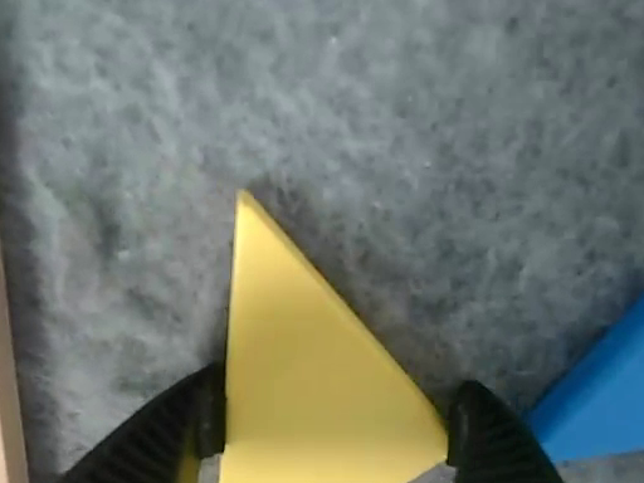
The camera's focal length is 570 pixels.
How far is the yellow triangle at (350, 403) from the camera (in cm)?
11.1
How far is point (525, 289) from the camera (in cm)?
10.9
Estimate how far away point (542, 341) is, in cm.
11.3
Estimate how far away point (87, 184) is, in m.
0.102
